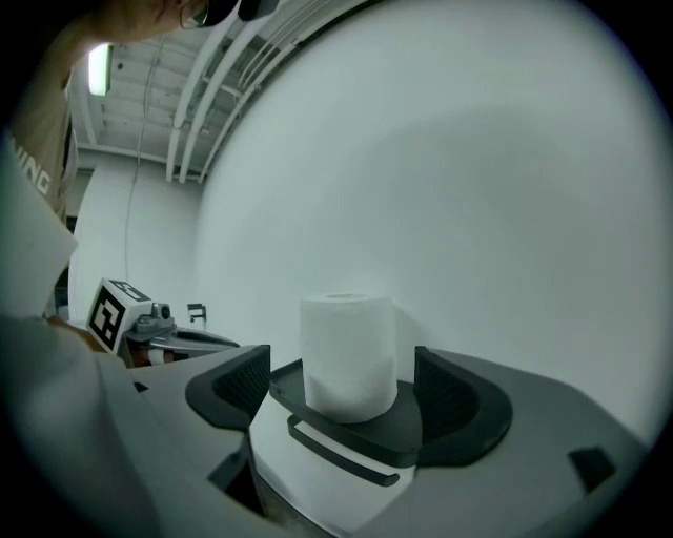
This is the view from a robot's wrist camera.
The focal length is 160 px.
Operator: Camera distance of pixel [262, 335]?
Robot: 32.8 centimetres.
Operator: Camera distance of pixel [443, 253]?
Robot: 13.9 centimetres.
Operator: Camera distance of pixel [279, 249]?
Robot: 30.2 centimetres.
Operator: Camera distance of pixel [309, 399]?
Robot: 11.2 centimetres.
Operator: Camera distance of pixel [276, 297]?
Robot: 29.8 centimetres.
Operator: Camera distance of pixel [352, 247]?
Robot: 20.2 centimetres.
